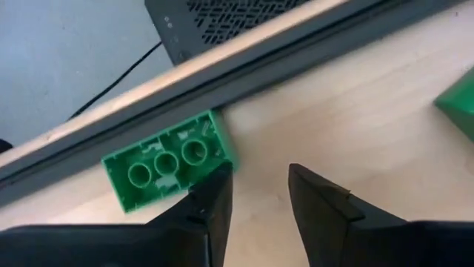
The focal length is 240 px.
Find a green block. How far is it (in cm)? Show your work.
Location: (160, 165)
Endpoints: (158, 133), (181, 189)
Apparent span = √((181 − 158)² + (189 − 133)²) = 61 px
True span ≈ 3.0 cm
Distance from the camera = focal length × true span / apparent span = 240 × 3.0 / 61 = 11.8 cm
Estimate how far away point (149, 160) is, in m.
0.12
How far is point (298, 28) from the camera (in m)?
0.11
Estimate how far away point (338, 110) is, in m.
0.13
